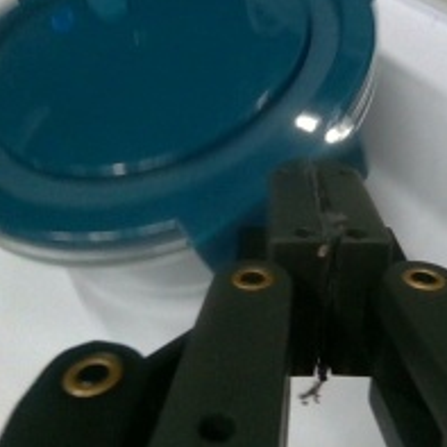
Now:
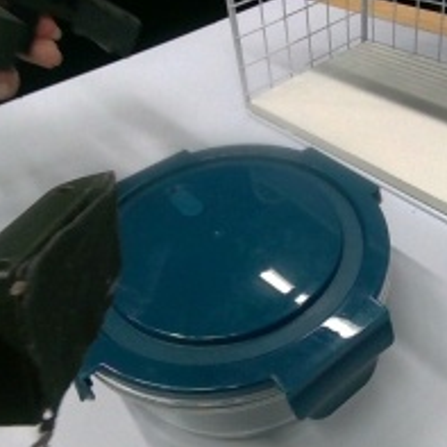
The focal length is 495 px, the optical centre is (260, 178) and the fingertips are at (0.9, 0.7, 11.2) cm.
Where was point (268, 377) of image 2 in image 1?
[172, 223]
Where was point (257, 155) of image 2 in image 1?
out of view
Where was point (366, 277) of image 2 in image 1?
[333, 88]
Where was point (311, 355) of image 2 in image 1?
[232, 190]
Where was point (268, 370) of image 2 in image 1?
[174, 213]
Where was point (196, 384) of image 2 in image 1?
[85, 231]
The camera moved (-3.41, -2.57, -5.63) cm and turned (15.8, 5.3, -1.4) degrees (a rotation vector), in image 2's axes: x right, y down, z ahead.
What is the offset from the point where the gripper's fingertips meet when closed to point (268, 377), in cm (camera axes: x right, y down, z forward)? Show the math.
In image 1: (172, 223)
Lens distortion: small
Without the rotation = (172, 223) rotated by (-15.8, -5.3, 1.4) degrees = (113, 368)
Disparity in x = 113 - 268 = -155 px
Pixels from centre = 113 - 260 = -147 px
Depth = (focal length · move right - pixels from centre · move ahead) / disparity = (495 · (-3.41) - (-147) · (-5.63)) / (-155) = (-1687.95 - 827.61) / (-155) = -2515.56 / (-155) = 16.2 cm
Right of the camera = (x - centre x) · depth / focal length = (268 - 260) · 16.2 / 495 = 0.3 cm
Down from the camera = (y - centre y) · depth / focal length = (377 - 178) · 16.2 / 495 = 6.5 cm
From the fingertips = (right, down, depth) - fingertips = (0.3, 6.5, 16.2) - (0.9, 0.7, 11.2) = (-0.6, 5.8, 5.0) cm
Would the fingertips close on that exact spot? no
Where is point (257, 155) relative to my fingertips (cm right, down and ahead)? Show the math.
In image 1: out of view, so can't triangulate
Depth by eye ≈ 26.8 cm
Right of the camera = (x - centre x) · depth / focal length = (257 - 260) · 26.8 / 495 = -0.2 cm
Down from the camera = (y - centre y) · depth / focal length = (155 - 178) · 26.8 / 495 = -1.2 cm
From the fingertips = (right, down, depth) - fingertips = (-0.2, -1.2, 26.8) - (0.9, 0.7, 11.2) = (-1.1, -1.9, 15.6) cm
Would the fingertips close on that exact spot? no
